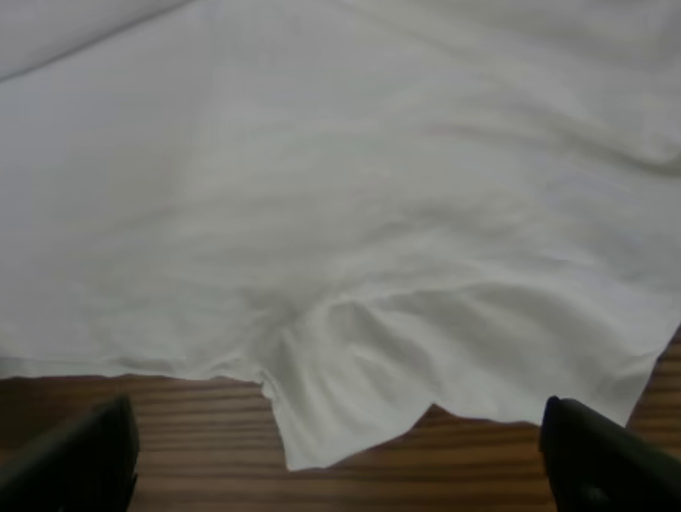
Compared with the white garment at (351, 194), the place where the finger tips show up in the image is lower.
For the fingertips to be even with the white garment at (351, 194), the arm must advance 5.3 inches.
